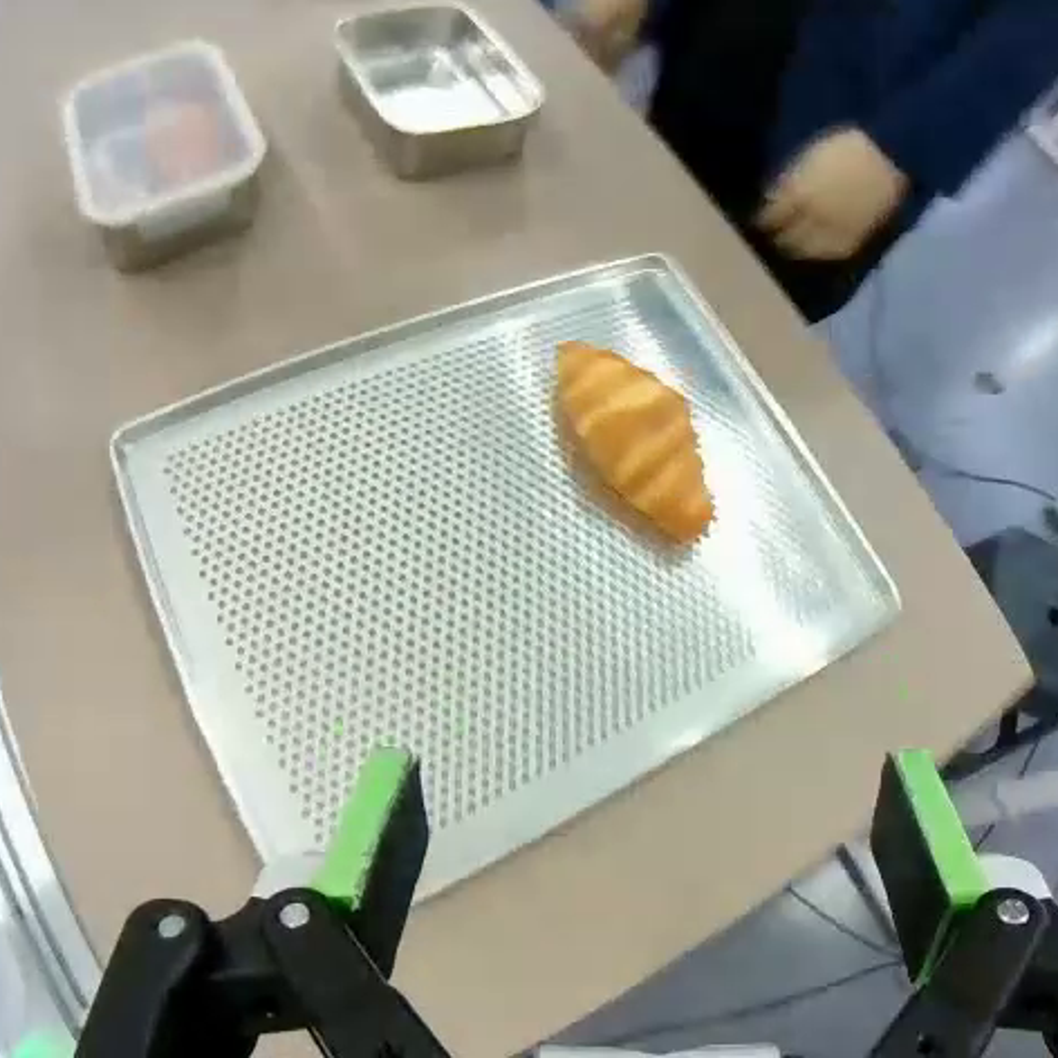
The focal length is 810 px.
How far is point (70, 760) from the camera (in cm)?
33.8
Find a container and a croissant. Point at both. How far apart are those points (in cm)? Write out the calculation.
Container: pixel (162, 133), depth ≈ 47.9 cm
Croissant: pixel (630, 424), depth ≈ 46.3 cm
Difference across the image ≈ 42.8 cm
Depth difference = 47.9 - 46.3 = 1.6 cm
Straight-line distance = √(difference across the image² + depth difference²) = √(42.8² + 1.6²) = 42.8 cm
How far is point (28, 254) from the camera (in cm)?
43.6
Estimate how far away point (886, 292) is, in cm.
203.0
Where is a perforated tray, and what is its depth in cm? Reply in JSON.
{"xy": [382, 554], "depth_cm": 43.5}
